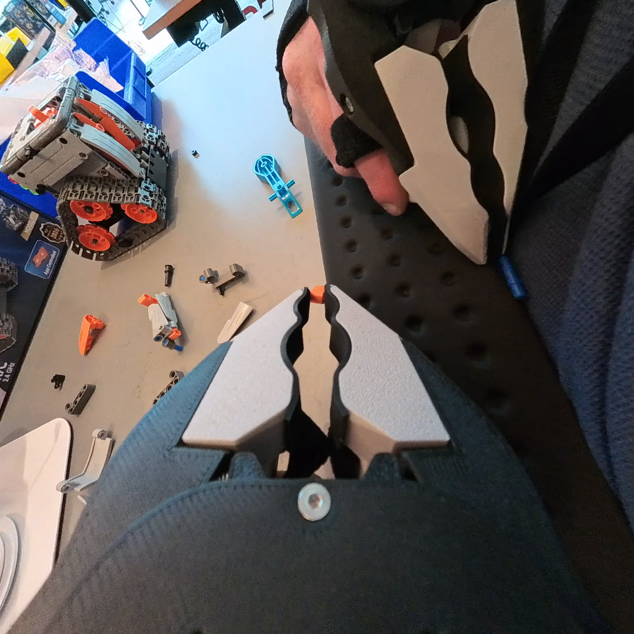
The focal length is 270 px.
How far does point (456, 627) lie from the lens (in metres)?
0.036

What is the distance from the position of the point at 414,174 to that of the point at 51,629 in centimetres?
15.6

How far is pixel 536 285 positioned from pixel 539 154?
0.056 m

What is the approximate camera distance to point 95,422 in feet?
0.823

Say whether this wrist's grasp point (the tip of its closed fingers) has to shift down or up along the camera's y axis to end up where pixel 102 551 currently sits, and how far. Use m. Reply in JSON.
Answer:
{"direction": "down", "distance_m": 0.056}

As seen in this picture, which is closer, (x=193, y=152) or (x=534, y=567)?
(x=534, y=567)

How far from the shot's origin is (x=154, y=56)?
2625 mm

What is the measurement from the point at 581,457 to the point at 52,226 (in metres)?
0.609

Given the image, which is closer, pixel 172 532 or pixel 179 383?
pixel 172 532

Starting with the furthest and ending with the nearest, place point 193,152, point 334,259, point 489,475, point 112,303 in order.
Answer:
point 193,152, point 112,303, point 334,259, point 489,475

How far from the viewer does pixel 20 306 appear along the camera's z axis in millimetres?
350

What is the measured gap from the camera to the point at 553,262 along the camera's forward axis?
113mm

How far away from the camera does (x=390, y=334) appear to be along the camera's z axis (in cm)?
9.8

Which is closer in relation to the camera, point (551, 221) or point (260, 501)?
point (260, 501)

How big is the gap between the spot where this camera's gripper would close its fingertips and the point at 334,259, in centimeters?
4.4

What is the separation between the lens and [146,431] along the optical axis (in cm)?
6.5

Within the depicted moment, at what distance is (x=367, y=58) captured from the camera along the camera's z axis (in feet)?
0.336

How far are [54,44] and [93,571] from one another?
74.5cm

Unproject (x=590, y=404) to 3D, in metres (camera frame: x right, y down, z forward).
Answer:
(0.101, 0.032, 0.099)

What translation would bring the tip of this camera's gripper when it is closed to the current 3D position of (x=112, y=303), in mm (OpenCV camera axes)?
(-239, 0, 159)

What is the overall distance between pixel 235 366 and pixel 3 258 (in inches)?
18.42

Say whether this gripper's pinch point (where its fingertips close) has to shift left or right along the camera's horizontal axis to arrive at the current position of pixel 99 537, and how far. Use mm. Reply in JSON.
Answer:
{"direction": "left", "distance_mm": 39}

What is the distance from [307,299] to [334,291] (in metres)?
0.013

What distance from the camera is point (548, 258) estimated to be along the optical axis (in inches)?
4.56

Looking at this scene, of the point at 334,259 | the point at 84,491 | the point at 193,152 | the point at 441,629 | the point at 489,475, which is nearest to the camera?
the point at 441,629

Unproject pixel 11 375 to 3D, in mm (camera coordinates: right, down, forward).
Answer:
(-380, 73, 331)

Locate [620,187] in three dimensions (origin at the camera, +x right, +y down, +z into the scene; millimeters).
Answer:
(87, -37, 77)
